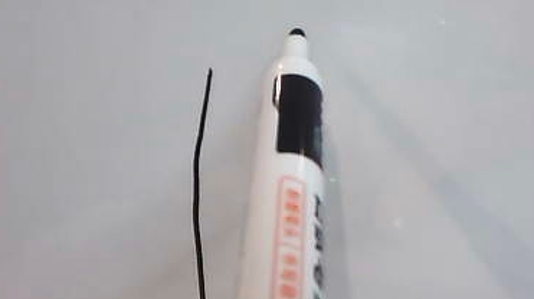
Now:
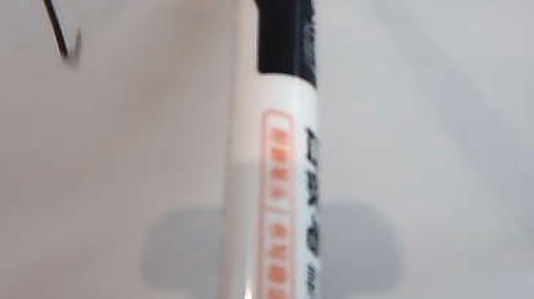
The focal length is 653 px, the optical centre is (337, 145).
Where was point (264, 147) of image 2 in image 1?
moved
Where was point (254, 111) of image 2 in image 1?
moved
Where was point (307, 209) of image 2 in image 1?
moved
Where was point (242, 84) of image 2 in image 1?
moved
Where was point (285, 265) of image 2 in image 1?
moved
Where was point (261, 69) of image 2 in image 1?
moved
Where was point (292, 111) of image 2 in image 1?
moved
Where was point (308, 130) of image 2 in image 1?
moved
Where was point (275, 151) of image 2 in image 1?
moved
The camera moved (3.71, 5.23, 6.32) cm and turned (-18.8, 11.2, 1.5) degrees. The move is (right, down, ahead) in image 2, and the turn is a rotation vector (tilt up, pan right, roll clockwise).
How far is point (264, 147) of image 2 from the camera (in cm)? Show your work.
In image 1: it moved, so can't triangulate
Estimated depth ≈ 11.2 cm
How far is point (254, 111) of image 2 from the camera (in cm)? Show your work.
In image 1: it moved, so can't triangulate
Estimated depth ≈ 11.6 cm
